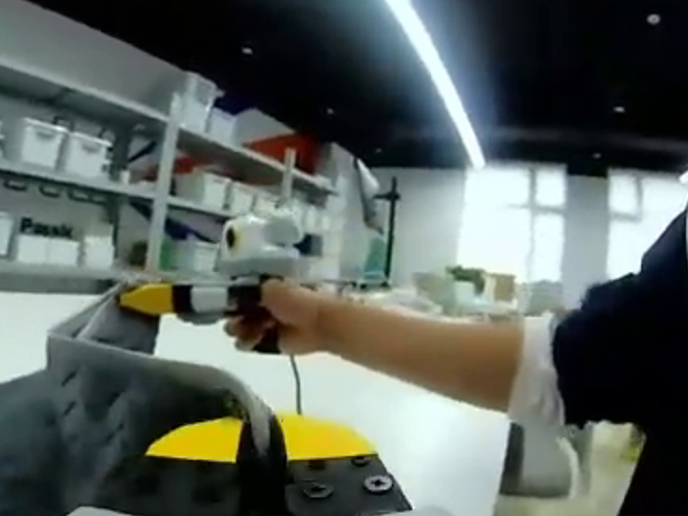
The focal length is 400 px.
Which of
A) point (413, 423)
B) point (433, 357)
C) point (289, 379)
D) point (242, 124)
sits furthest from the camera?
point (242, 124)

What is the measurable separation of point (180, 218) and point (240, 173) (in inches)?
34.20

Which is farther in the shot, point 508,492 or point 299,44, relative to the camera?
point 299,44

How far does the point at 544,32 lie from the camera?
8.392 feet

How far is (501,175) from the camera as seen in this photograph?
17.080 feet

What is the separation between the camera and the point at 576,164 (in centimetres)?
480.8

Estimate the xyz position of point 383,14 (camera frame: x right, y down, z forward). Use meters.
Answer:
(0.400, -1.890, 2.709)

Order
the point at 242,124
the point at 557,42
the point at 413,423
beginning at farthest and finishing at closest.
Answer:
the point at 242,124
the point at 557,42
the point at 413,423

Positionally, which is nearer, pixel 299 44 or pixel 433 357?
pixel 433 357

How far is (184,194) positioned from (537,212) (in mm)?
4388

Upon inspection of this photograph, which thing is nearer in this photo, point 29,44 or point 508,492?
point 508,492

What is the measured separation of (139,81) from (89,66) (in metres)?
0.526

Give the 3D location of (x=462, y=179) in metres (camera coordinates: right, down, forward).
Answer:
(1.716, -1.085, 5.433)

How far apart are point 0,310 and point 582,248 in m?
5.610

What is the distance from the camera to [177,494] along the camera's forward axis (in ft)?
0.215

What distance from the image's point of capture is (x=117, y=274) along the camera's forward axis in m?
2.352

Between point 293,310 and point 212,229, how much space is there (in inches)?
144.20

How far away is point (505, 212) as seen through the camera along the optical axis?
5.133 m

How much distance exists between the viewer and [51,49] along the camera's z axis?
82.11 inches

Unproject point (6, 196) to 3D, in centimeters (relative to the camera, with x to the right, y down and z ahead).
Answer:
(-222.0, -40.5, 191.7)

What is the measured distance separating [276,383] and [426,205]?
5177 millimetres

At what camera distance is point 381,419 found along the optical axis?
547mm

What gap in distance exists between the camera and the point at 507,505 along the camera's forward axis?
770 millimetres
